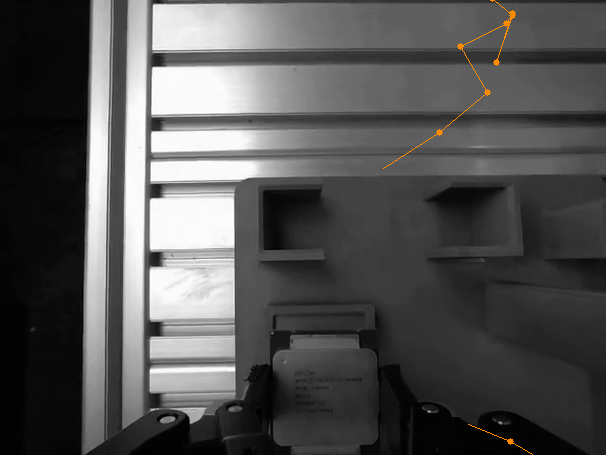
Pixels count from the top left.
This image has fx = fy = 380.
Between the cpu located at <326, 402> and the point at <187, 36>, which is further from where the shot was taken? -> the point at <187, 36>
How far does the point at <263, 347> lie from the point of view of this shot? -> 20.7 cm
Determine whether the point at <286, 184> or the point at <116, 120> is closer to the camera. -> the point at <286, 184>
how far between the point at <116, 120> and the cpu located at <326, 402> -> 19.3 cm
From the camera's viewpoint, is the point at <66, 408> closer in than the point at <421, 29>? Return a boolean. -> false
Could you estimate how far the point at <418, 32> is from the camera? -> 22.8 cm
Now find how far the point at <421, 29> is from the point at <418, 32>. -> 0.3 cm
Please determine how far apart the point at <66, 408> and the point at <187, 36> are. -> 115.4 cm
